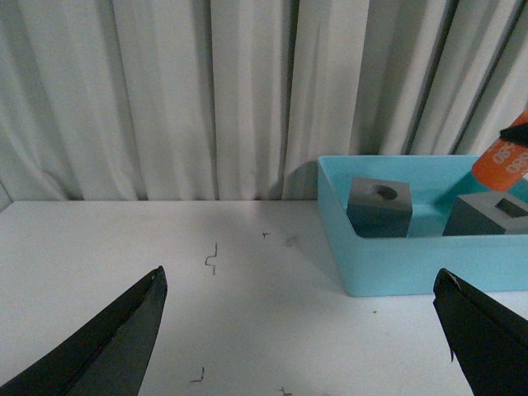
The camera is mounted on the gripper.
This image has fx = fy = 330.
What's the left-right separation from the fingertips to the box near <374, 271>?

right by 12.7 cm

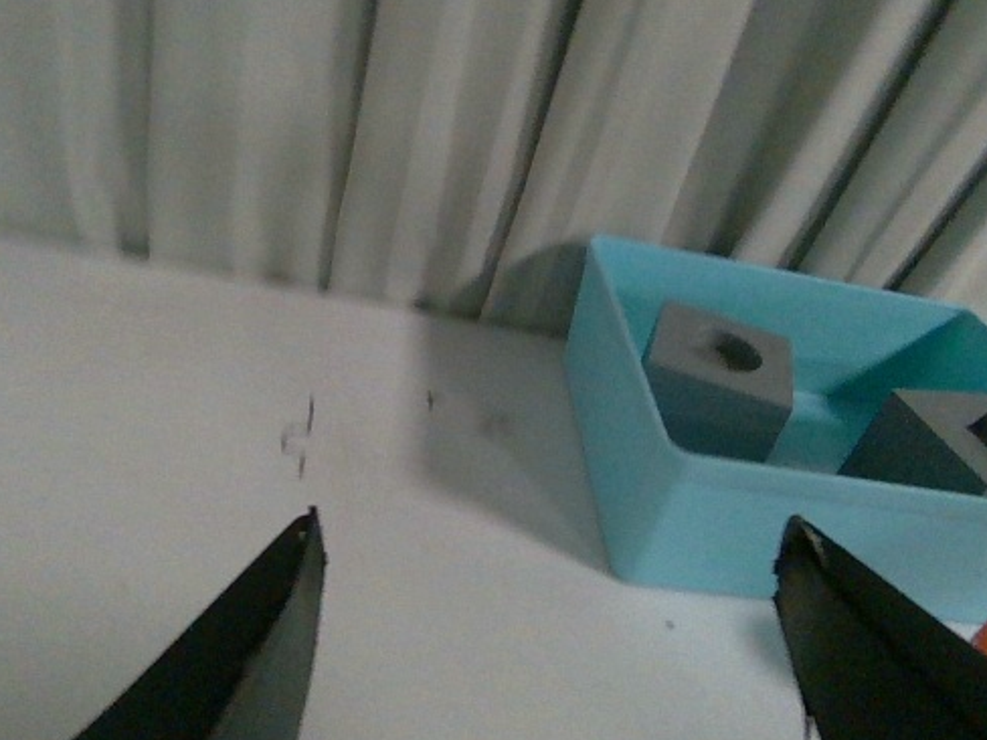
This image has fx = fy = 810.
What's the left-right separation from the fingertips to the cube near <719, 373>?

right by 14.8 cm

